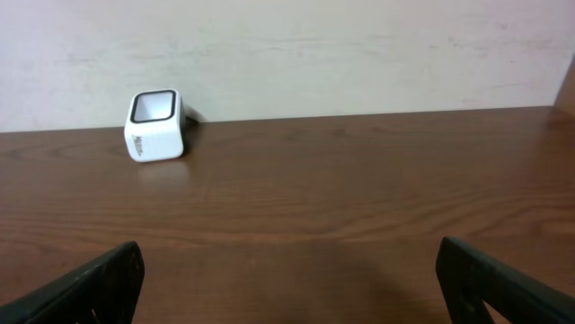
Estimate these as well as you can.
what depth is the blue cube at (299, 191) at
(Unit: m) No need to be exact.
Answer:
Blue cube not found.
Find the pale wall and give the pixel.
Answer:
(360, 45)
How far would I have to move to get from the spot at pixel (101, 163) to the spot at pixel (375, 124) in a straight line in m? No need to be exact.
Answer:
0.49
The spot at pixel (256, 15) is how far from the camera in m? No need to be exact.
Answer:
0.51
